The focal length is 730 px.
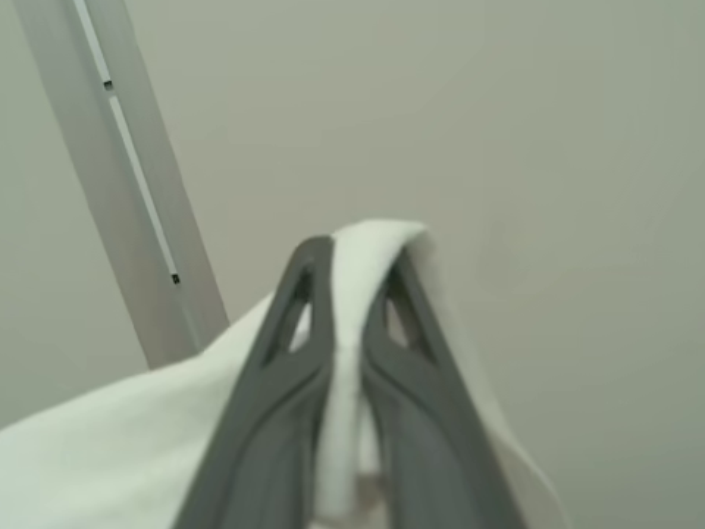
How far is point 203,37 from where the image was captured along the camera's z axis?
40.5 centimetres

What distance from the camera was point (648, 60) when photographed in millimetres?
384

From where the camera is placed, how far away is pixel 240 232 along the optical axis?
1.452 ft

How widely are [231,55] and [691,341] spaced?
312mm

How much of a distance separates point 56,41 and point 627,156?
1.105ft

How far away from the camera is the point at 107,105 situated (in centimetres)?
42.8

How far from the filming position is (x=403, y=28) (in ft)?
1.29

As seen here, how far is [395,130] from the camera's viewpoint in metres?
0.41

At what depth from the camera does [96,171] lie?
439mm

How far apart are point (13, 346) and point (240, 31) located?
0.864ft

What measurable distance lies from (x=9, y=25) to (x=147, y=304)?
0.19 m

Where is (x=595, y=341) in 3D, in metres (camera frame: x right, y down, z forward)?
(0.142, 0.044, 0.438)

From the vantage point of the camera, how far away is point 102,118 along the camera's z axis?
430 millimetres

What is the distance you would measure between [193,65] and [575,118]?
0.715ft

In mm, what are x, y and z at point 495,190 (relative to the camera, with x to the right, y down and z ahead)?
(81, -43, 416)

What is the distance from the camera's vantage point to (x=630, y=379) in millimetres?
444

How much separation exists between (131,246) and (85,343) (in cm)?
7.7

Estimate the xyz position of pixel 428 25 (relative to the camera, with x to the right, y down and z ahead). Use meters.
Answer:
(0.041, -0.131, 0.390)
